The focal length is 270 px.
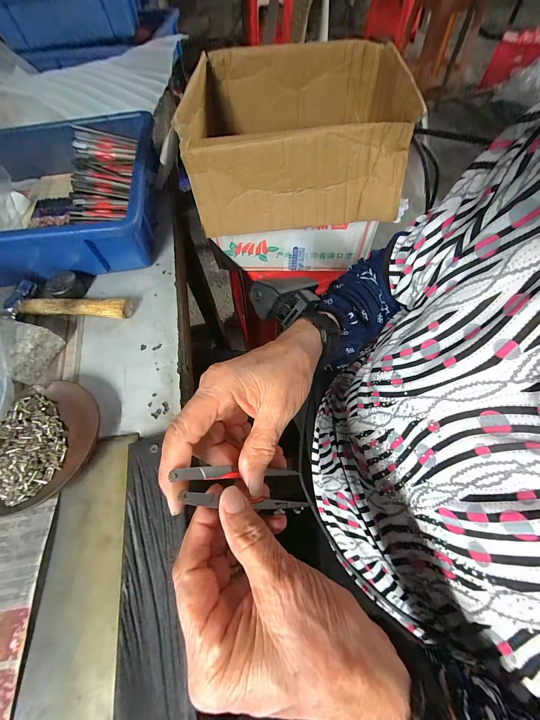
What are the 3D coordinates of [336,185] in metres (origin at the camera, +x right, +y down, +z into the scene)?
(0.088, -0.229, 0.360)

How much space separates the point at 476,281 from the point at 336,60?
51.5 cm

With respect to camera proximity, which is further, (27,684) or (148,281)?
(148,281)

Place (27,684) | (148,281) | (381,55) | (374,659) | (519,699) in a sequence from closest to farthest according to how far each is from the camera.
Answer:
(374,659)
(519,699)
(27,684)
(148,281)
(381,55)

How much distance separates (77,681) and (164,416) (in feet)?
0.594

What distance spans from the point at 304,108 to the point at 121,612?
0.742 meters

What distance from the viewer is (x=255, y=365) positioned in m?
0.178

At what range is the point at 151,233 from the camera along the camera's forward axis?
359mm

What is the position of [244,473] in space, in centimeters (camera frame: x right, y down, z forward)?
(-1.6, 7.0, 16.9)

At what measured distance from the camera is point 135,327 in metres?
0.320

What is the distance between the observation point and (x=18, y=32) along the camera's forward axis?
1.780 ft

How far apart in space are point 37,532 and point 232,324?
2.905ft

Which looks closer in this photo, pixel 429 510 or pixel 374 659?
pixel 374 659

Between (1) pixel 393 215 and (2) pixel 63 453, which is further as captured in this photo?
(1) pixel 393 215

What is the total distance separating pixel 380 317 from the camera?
0.310 m

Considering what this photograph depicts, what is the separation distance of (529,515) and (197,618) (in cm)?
17.1

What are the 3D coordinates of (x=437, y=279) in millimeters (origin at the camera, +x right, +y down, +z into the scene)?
(134, -65, 218)

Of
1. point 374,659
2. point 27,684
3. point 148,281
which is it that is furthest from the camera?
point 148,281

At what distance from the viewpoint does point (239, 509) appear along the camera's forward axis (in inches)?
6.09

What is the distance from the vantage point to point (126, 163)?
1.410 feet

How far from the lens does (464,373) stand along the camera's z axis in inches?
7.01

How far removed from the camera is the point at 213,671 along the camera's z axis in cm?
11.5

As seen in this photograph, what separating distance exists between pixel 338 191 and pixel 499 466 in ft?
1.163
